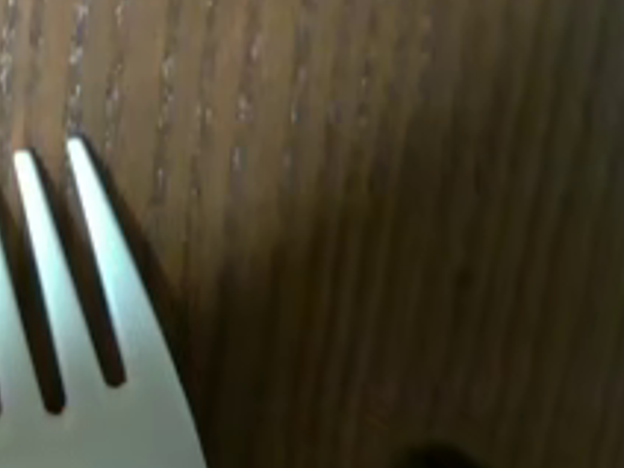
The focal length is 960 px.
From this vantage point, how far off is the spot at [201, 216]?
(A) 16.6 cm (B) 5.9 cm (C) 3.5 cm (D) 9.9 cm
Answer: (D)
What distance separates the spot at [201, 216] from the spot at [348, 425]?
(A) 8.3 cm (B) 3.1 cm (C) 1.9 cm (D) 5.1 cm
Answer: (B)
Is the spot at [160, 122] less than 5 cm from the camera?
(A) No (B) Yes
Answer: (A)
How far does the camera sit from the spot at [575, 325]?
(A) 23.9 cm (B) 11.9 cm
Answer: (B)
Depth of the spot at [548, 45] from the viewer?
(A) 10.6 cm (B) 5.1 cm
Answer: (A)
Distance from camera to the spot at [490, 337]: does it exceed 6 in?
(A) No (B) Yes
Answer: (A)
